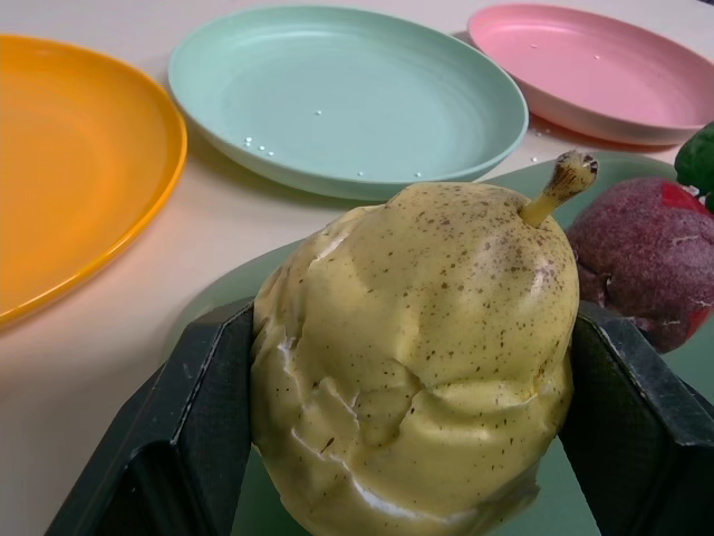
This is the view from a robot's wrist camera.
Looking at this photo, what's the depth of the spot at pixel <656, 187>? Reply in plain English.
The spot at pixel <656, 187> is at a depth of 13.6 cm.
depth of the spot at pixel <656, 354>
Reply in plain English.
From where the picture was taken, the spot at pixel <656, 354> is about 6.9 cm away.
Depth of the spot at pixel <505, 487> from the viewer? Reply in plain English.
The distance from the camera to the spot at pixel <505, 487> is 7.2 cm.
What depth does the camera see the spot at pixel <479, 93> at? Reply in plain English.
The z-distance from the camera to the spot at pixel <479, 93> is 26.4 cm.
